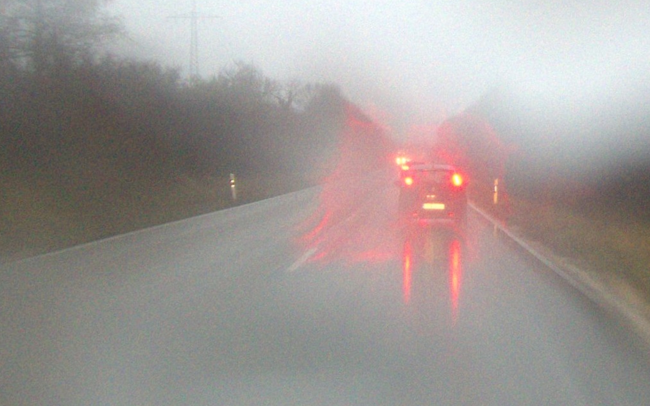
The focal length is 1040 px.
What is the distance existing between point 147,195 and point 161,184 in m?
3.21

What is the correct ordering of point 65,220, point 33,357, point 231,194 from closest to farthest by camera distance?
point 33,357, point 65,220, point 231,194

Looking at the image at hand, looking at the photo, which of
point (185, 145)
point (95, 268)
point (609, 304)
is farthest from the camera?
point (185, 145)

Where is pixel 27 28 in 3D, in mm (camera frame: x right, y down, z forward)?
(-8612, -4862, 31144)

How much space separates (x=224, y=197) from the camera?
36.8 metres

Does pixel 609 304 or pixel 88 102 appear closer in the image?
pixel 609 304

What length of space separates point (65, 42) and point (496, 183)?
15.0 metres

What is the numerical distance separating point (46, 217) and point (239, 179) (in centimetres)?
1178

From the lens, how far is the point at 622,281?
13.7 m

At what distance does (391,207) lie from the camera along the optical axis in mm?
23927

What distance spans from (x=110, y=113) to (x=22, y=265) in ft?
72.5

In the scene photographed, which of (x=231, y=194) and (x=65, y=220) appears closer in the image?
(x=65, y=220)

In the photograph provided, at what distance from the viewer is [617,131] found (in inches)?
1310

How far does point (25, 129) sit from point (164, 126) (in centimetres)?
1355

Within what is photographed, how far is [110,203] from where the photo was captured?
3207cm

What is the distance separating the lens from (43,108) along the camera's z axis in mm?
28329

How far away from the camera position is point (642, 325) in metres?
9.78

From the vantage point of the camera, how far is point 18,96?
88.5ft

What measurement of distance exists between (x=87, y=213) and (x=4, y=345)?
2032 centimetres

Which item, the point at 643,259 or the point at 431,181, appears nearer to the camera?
the point at 643,259

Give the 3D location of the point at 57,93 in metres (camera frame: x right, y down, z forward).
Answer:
(-8.19, -3.22, 32.93)

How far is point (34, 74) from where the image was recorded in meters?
32.6

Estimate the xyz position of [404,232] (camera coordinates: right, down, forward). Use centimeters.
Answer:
(183, 65, 2389)
